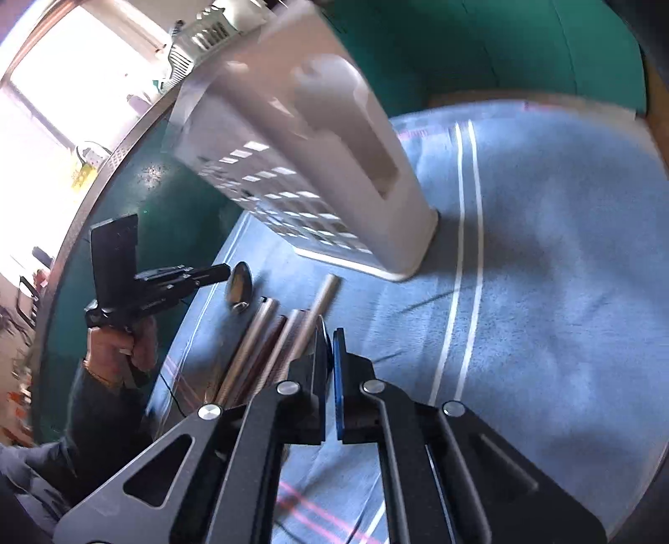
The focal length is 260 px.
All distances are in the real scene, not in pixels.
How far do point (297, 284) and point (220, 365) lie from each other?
0.121 m

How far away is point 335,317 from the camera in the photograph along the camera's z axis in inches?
7.42

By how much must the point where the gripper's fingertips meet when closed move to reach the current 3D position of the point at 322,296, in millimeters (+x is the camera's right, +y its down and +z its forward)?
(-8, -18, 71)

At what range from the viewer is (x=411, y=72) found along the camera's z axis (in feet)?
3.229

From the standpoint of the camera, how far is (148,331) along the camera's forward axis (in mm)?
227

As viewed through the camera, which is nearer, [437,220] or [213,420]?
[213,420]

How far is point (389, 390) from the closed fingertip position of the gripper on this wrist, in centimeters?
5.6

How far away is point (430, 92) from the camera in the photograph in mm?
1072

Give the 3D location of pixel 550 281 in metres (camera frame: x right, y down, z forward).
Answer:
(0.121, 0.006, 0.104)

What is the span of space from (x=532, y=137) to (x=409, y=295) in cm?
16.5

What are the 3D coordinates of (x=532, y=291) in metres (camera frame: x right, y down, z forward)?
(0.111, 0.011, 0.110)

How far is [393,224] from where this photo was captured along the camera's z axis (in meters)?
0.139

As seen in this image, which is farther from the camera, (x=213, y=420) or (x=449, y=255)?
(x=449, y=255)

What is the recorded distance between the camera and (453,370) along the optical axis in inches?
4.73

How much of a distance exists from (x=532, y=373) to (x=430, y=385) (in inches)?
2.26

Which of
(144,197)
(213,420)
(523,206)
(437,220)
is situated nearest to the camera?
(213,420)

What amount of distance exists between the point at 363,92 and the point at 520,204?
0.121m

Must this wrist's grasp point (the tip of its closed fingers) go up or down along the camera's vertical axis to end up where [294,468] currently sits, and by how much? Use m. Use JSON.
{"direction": "down", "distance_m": 0.101}

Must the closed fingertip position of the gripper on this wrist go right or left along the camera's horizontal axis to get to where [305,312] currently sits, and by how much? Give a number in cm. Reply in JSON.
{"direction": "left", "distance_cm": 2.2}

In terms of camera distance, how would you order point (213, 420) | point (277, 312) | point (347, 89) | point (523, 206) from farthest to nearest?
point (277, 312), point (523, 206), point (347, 89), point (213, 420)

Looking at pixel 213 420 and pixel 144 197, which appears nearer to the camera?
pixel 213 420

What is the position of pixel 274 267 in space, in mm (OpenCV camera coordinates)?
(-60, -5, 269)

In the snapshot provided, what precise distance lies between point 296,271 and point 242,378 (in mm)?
113

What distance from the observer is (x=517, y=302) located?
0.371ft

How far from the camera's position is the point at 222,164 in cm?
13.7

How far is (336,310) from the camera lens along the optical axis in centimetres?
19.1

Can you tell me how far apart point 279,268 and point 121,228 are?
0.172 meters
